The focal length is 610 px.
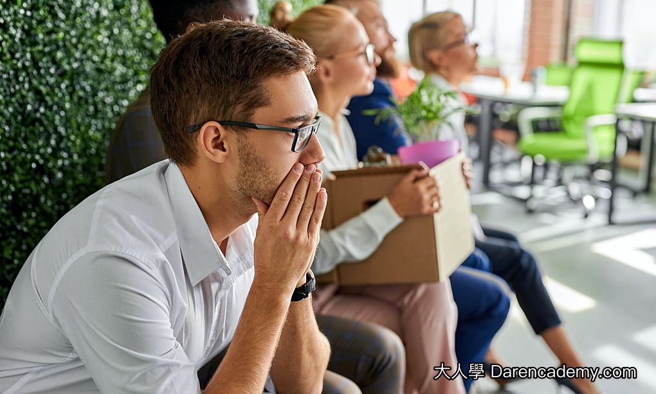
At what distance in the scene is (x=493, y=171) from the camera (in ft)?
20.6

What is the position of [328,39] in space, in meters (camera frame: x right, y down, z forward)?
(0.00, -0.52, 2.01)

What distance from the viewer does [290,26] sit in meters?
2.05

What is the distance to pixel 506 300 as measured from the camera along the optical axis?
206 cm

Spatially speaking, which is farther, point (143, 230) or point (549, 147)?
point (549, 147)

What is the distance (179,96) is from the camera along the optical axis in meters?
1.10

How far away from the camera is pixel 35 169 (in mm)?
1680

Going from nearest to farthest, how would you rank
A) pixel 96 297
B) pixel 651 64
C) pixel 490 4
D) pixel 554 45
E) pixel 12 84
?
pixel 96 297
pixel 12 84
pixel 651 64
pixel 554 45
pixel 490 4

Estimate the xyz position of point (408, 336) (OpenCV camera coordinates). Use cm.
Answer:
(24, 42, 186)

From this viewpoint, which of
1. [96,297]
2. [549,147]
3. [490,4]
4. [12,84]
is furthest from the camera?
[490,4]

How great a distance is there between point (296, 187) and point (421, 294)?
2.77 ft

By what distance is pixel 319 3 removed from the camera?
135 inches

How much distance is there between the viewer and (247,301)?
1.12 m

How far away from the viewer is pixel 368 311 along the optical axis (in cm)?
184

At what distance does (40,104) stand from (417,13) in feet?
34.9

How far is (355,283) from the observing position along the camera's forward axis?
186cm

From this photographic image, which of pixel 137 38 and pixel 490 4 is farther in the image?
pixel 490 4

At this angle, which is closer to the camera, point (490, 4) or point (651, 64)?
point (651, 64)

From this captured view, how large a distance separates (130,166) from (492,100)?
13.8ft

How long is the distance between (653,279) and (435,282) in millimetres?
2108

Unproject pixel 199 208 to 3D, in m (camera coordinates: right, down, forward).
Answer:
(-0.24, 0.02, 1.12)

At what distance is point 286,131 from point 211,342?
1.55ft

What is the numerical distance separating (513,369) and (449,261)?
2.59 feet
